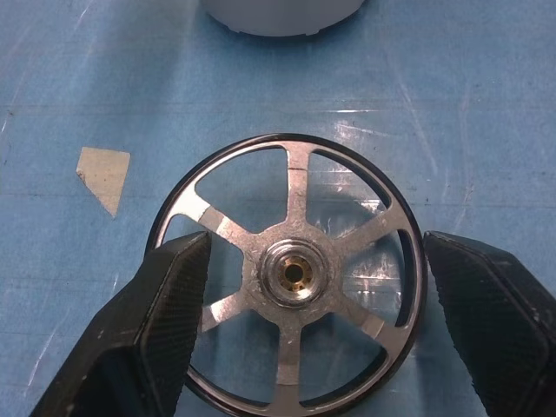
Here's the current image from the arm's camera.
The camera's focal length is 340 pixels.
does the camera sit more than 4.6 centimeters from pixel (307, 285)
yes
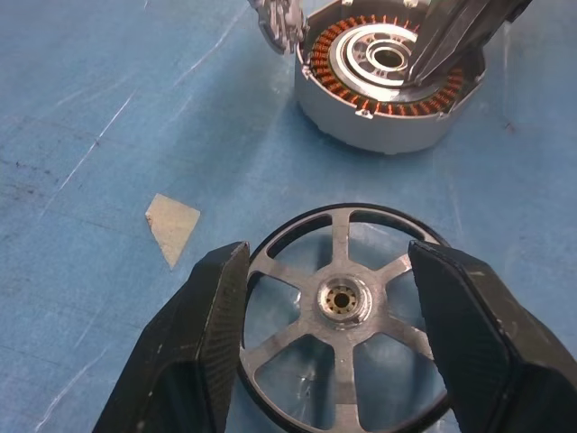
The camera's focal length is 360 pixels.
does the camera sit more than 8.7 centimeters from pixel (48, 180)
yes
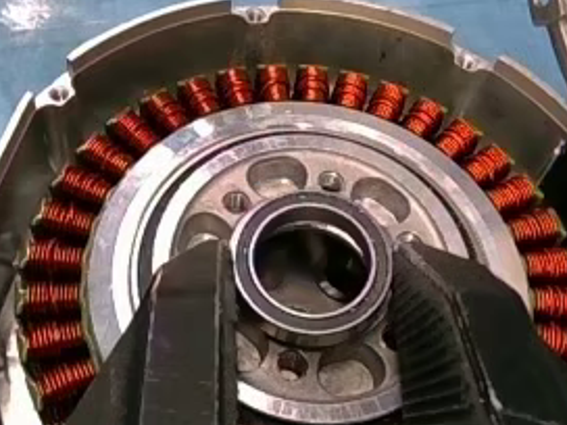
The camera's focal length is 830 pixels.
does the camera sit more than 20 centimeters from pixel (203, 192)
no
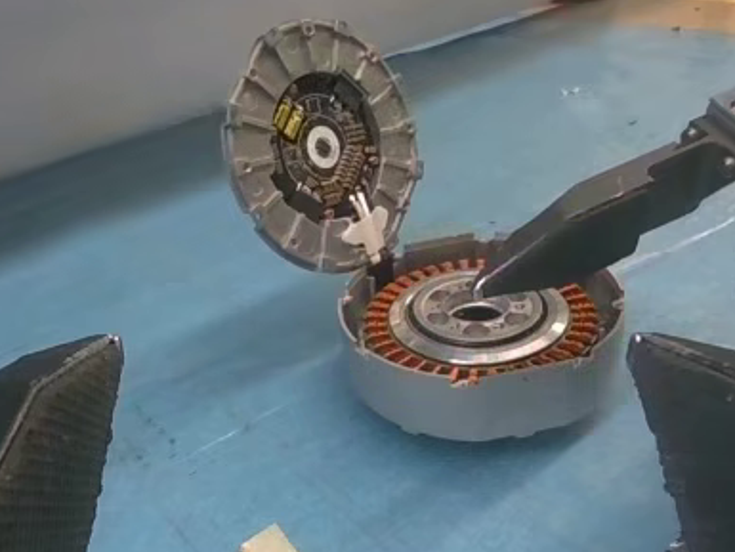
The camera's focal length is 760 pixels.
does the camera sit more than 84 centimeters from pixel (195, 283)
no
